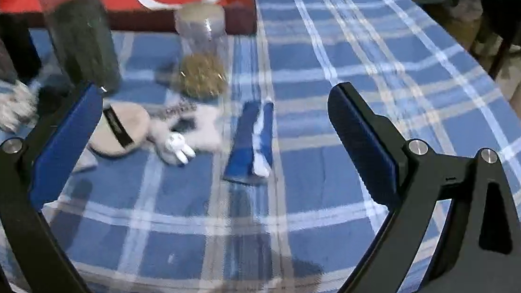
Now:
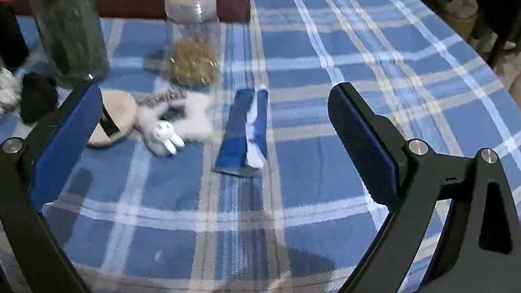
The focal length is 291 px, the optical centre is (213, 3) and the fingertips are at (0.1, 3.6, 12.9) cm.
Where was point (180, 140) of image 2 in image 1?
[191, 150]
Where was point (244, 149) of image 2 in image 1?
[251, 159]
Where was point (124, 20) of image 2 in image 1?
[134, 34]
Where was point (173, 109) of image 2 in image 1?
[184, 121]
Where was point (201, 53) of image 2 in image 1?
[210, 66]
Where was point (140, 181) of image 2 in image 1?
[153, 190]
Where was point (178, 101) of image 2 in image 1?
[189, 113]
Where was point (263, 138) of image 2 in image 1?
[269, 148]
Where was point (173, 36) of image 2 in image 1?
[182, 50]
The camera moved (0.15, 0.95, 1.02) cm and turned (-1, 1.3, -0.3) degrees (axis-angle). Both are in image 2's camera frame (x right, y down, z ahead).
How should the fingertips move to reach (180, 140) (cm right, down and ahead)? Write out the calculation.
In image 1: (191, 150)
Lens distortion: too large to triangulate
Estimated depth ≈ 17.4 cm
Right of the camera ≈ -2.1 cm
Down from the camera ≈ 8.9 cm
From the fingertips = (right, down, depth) − fingertips = (-2.1, 8.9, 17.4) − (0.1, 3.6, 12.9) = (-2.2, 5.3, 4.5) cm
Would the fingertips close on that exact spot? no
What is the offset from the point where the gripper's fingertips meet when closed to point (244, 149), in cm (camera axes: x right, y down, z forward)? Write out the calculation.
In image 1: (251, 159)
Lens distortion: too large to triangulate
Estimated depth ≈ 16.5 cm
Right of the camera ≈ 2.0 cm
Down from the camera ≈ 9.1 cm
From the fingertips = (right, down, depth) − fingertips = (2.0, 9.1, 16.5) − (0.1, 3.6, 12.9) = (1.9, 5.5, 3.6) cm
Would the fingertips close on that exact spot? no
